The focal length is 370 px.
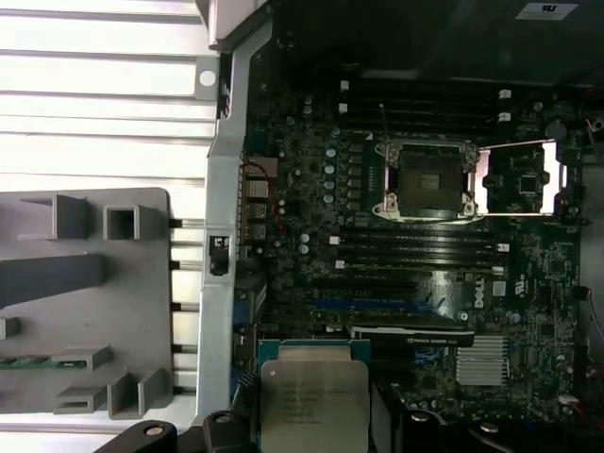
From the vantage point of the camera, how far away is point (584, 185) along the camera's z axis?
0.341 m

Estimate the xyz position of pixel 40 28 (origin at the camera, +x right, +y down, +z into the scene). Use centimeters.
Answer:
(-25.4, -19.6, 35.7)

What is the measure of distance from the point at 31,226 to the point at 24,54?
168mm

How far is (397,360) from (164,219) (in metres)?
0.251

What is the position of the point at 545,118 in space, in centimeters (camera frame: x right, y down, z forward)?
(22.4, -10.4, 34.1)

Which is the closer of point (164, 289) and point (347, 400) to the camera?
point (347, 400)

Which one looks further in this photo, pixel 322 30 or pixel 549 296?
pixel 549 296

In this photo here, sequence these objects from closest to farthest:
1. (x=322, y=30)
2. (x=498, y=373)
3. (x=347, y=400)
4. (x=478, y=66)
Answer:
1. (x=347, y=400)
2. (x=322, y=30)
3. (x=478, y=66)
4. (x=498, y=373)

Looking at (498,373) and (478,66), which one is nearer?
(478,66)

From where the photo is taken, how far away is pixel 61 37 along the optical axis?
357 millimetres

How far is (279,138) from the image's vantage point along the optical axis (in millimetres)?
338

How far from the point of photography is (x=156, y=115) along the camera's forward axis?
0.357 meters

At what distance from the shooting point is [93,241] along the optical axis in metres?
0.348

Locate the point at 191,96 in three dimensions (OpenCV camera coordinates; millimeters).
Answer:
(-107, -129, 357)

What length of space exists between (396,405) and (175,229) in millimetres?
287

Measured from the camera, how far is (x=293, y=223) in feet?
1.100

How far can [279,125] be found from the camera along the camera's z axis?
33.8 cm

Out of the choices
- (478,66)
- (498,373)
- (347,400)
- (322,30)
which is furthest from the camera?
(498,373)

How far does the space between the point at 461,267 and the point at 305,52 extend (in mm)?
230

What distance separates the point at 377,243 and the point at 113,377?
274mm

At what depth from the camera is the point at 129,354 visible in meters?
0.347

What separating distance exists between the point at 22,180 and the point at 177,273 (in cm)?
17.5

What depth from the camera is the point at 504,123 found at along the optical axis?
1.065ft
